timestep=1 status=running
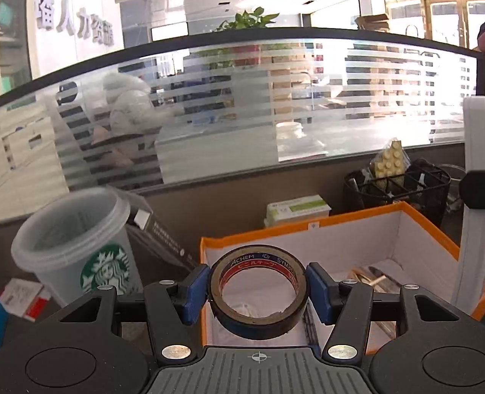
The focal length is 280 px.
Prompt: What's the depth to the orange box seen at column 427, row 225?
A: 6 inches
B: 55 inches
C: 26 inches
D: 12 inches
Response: D

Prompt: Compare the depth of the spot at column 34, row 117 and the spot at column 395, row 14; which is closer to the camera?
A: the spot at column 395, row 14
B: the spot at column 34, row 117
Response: B

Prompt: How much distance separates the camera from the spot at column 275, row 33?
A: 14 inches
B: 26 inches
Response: A

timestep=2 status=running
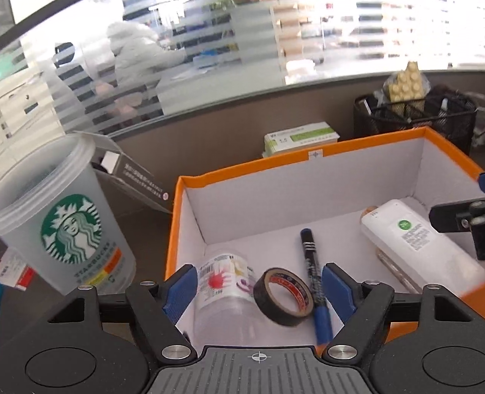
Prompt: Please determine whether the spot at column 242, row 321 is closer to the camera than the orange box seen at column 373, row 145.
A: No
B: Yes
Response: B

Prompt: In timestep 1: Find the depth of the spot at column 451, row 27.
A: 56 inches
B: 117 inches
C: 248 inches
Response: B

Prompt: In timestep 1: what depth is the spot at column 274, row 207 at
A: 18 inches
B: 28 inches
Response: A

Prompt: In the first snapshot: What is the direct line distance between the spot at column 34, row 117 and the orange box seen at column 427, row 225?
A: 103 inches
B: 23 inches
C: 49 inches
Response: B

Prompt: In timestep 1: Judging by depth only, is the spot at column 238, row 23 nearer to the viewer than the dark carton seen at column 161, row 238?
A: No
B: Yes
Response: A

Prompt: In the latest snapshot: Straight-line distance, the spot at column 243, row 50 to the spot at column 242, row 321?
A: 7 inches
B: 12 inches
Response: B

